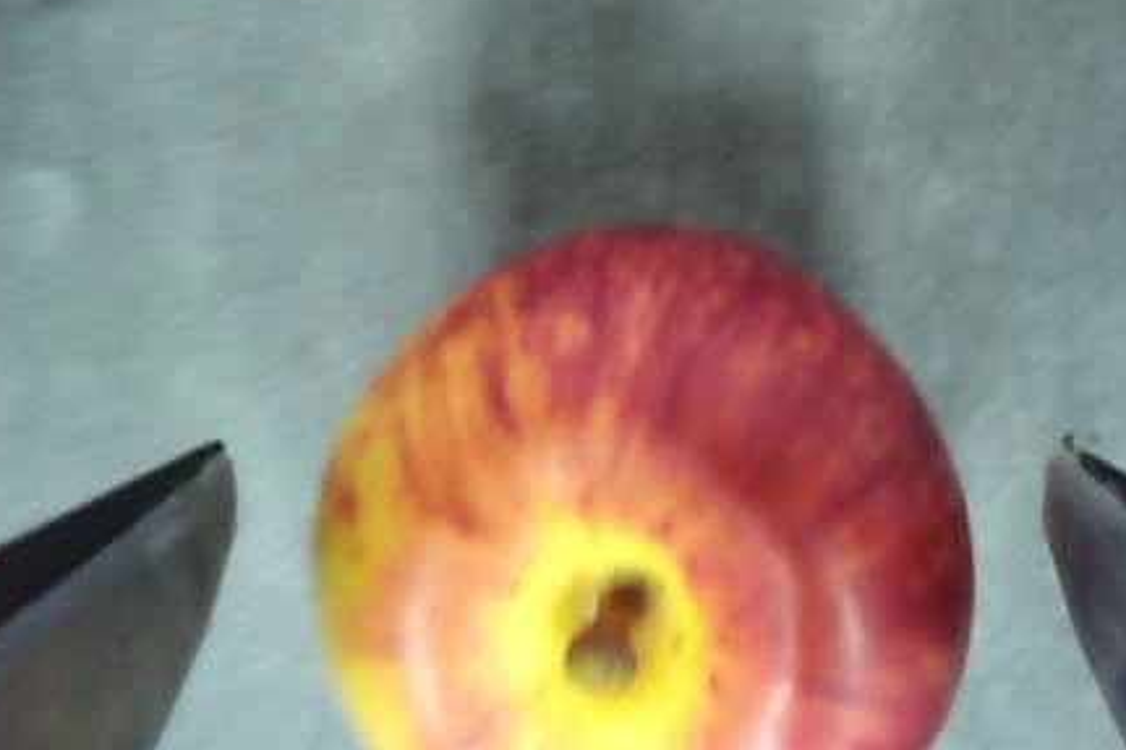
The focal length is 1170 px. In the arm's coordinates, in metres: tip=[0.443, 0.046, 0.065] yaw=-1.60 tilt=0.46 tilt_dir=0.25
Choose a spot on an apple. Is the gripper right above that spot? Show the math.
Apple: pixel (649, 539)
Where the gripper would land: (654, 474)
Gap right in the picture ≈ 0.002 m
Gap up in the picture ≈ -0.004 m
Picture right, in the arm's axes = (cos(yaw), sin(yaw)) = (cos(-1.60), sin(-1.60)) = (-0.029, -1.000)
Picture up, in the arm's axes = (-sin(yaw), cos(yaw)) = (1.000, -0.029)
Move = gap right · picture right + gap up · picture up = 0.002 · (-0.029, -1.000) + (-0.004) · (1.000, -0.029) = (-0.004, -0.002) m
Target = tip + move = (0.443, 0.046) + (-0.004, -0.002) = (0.439, 0.044) m
Length of the move = √((-0.004)² + (-0.002)²) = 0.004 m
Lined up (within 0.02 m)? 0.004 < 0.02, so yes
